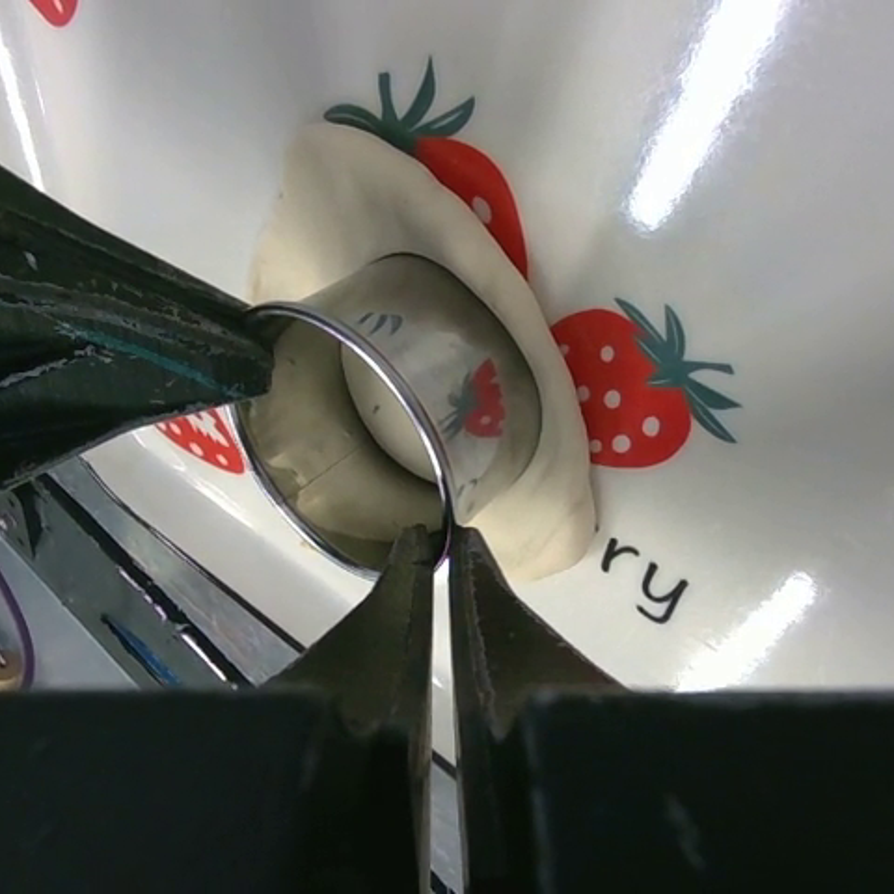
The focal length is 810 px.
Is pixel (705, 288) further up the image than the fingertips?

yes

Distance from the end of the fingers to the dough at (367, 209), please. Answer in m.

about 0.068 meters

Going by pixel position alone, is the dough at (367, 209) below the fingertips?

no

